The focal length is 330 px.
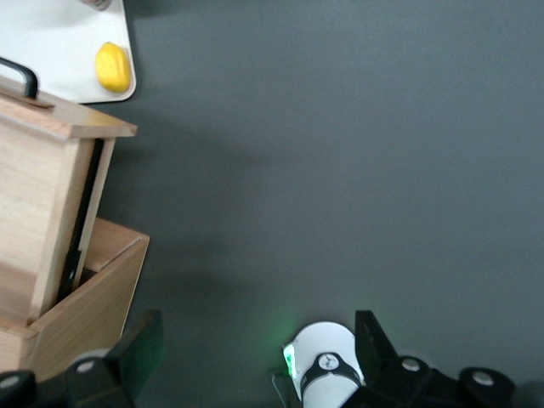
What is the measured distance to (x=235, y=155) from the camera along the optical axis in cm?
63.3

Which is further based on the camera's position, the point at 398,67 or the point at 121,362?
the point at 398,67

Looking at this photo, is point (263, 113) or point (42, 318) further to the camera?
point (263, 113)

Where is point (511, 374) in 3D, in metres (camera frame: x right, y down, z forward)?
(0.550, 0.397, 0.758)

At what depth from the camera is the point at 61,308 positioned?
41.3 cm

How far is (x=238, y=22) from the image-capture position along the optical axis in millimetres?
572

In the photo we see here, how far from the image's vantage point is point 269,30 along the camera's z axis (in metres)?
0.575

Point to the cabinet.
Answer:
(94,288)

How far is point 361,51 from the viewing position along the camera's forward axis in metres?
0.582

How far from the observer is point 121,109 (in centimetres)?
61.5

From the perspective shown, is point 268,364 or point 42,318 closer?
point 42,318

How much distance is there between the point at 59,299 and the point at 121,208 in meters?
0.262

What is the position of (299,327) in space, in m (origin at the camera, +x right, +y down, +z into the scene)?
(0.053, 0.275, 0.730)

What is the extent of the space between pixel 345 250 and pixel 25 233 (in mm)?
544

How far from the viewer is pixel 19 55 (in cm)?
59.4

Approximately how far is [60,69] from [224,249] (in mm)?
459

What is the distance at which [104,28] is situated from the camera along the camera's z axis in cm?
58.1

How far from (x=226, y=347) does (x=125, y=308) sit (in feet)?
0.783
